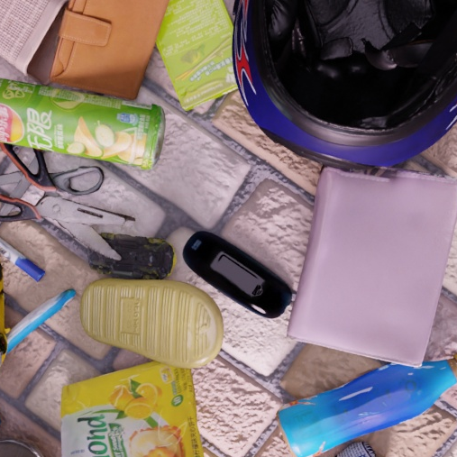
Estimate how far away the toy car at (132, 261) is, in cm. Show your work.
Opposite edges: (89, 253), (175, 262)
Real span ≈ 9.8 cm
Span in pixels = √((175 − 89)² + (262 − 253)²) = 86 px
Focal length ≈ 830 px
Distance = focal length × real span ÷ span in pixels = 830 × 9.8 ÷ 86 = 94.6 cm
